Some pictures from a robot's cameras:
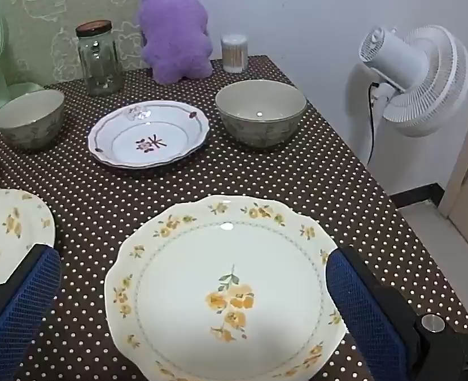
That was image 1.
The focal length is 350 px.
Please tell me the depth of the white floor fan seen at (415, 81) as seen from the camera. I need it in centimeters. 69.7
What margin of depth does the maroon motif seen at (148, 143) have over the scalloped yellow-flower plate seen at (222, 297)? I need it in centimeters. 18.3
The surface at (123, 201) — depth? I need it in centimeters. 41.0
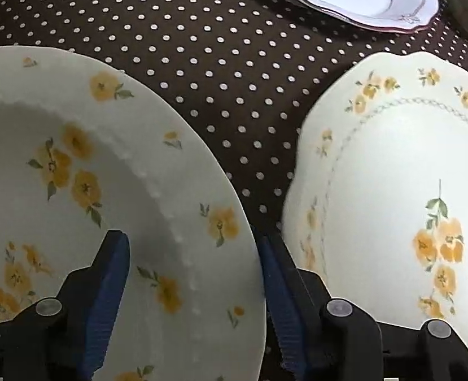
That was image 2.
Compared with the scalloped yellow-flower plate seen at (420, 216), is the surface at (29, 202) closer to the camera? Yes.
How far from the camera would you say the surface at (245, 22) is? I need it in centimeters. 20.1
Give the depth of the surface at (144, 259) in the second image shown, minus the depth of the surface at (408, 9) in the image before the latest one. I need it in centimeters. -67.1
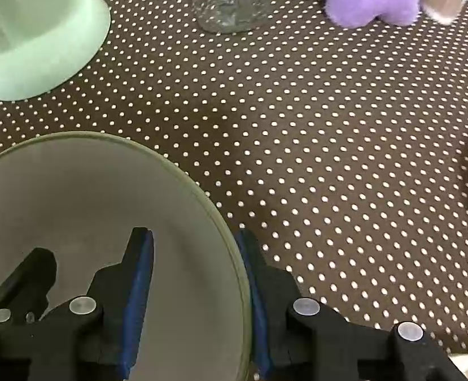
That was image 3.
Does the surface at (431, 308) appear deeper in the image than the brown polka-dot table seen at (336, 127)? No.
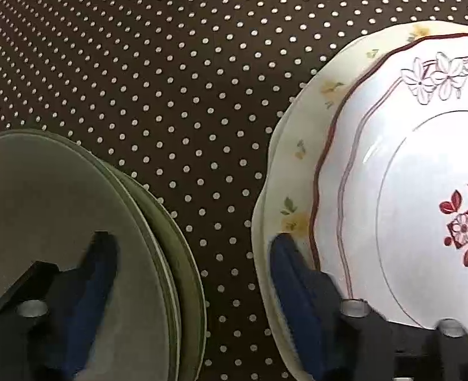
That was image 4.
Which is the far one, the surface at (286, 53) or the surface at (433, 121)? surface at (286, 53)
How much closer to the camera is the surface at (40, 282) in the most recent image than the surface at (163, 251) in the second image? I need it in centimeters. 2.2
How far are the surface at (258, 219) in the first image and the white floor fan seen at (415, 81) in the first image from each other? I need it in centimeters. 58.8
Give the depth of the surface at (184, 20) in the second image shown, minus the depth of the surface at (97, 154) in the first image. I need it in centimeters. -23.3
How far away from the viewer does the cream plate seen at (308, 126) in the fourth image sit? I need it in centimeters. 14.9
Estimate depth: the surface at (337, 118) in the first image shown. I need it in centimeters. 97.4
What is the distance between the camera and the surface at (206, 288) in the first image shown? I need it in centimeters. 31.3
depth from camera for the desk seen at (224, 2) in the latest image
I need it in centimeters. 21.7
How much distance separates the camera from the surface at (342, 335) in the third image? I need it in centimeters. 7.2
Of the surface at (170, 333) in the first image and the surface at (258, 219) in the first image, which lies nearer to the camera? surface at (170, 333) in the first image
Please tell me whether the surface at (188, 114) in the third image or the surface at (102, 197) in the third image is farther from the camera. surface at (188, 114) in the third image
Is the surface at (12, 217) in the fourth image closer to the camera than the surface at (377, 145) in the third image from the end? Yes.
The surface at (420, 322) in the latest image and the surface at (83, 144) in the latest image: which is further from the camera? surface at (83, 144) in the latest image
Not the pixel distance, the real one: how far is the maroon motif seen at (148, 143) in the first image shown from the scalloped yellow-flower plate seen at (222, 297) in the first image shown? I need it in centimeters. 27.1
